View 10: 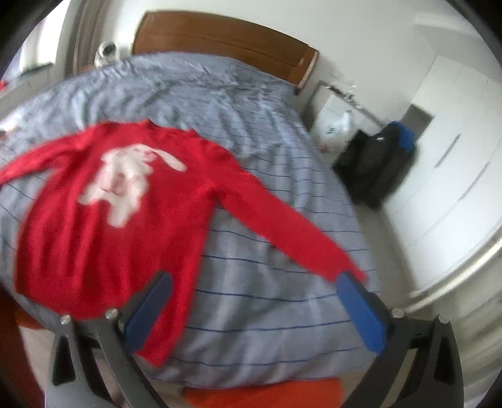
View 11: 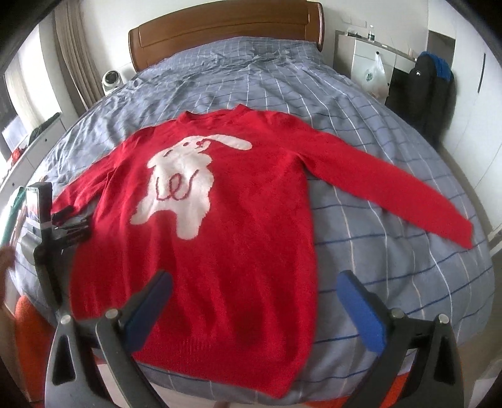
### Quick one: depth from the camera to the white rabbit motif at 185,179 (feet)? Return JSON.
{"estimate_ft": 0.9}

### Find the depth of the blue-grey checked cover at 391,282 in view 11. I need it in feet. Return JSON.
{"estimate_ft": 0.6}

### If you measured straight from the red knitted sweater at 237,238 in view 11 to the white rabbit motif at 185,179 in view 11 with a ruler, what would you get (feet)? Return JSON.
{"estimate_ft": 0.4}

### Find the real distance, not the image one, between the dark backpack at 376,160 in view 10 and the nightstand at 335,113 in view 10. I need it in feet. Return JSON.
{"estimate_ft": 1.9}

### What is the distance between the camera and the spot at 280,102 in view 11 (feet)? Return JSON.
{"estimate_ft": 1.4}

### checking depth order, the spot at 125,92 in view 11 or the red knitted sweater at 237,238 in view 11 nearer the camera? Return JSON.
{"estimate": "red knitted sweater at 237,238 in view 11"}

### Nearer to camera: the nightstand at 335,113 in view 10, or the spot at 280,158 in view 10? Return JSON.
{"estimate": "spot at 280,158 in view 10"}

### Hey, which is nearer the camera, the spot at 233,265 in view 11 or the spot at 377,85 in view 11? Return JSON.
{"estimate": "spot at 233,265 in view 11"}

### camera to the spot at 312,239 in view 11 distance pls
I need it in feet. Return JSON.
{"estimate_ft": 0.7}

